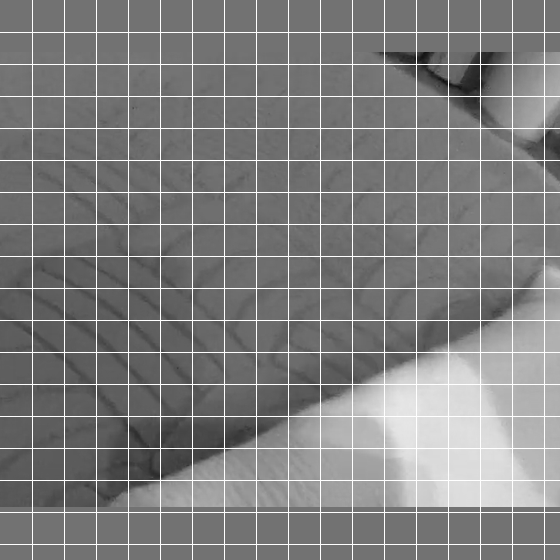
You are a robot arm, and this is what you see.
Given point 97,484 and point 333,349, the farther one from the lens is point 333,349.
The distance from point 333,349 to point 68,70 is 28.3 centimeters.
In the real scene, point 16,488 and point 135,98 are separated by 28.4 centimeters, point to point.
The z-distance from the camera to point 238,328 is 25.4 centimeters.
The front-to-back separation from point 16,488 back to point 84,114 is 17.1 centimeters.
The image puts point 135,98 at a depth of 37.5 centimeters.
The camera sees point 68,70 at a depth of 38.3 centimeters.
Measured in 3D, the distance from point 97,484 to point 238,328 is 9.7 centimeters.
